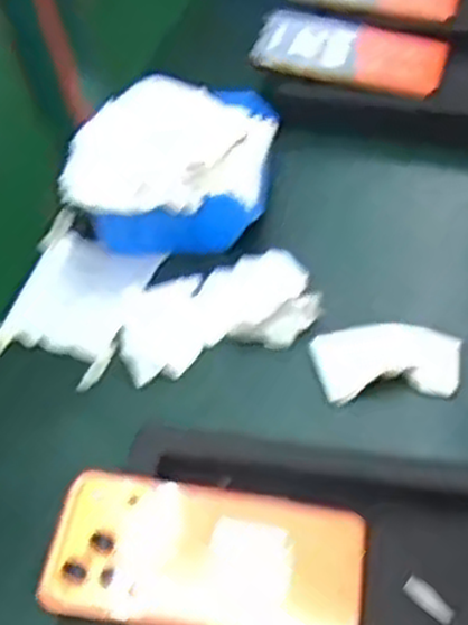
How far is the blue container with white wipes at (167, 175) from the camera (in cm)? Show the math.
Edges: (61, 169), (268, 169)
True size across the line of sight ≈ 15.9 cm
Size in pixels = 268 − 61 = 207 px
Focal length ≈ 890 px
Depth = focal length × true size ÷ size in pixels = 890 × 15.9 ÷ 207 = 68.4 cm
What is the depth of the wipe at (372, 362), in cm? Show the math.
Edges: (314, 367), (460, 356)
True size across the line of sight ≈ 9.5 cm
Size in pixels = √((460 − 314)² + (367 − 356)²) = 146 px
Depth = focal length × true size ÷ size in pixels = 890 × 9.5 ÷ 146 = 57.9 cm
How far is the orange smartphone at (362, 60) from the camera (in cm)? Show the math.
Edges: (258, 34), (444, 73)
True size across the line of sight ≈ 16.6 cm
Size in pixels = √((444 − 258)² + (73 − 34)²) = 190 px
Depth = focal length × true size ÷ size in pixels = 890 × 16.6 ÷ 190 = 77.8 cm
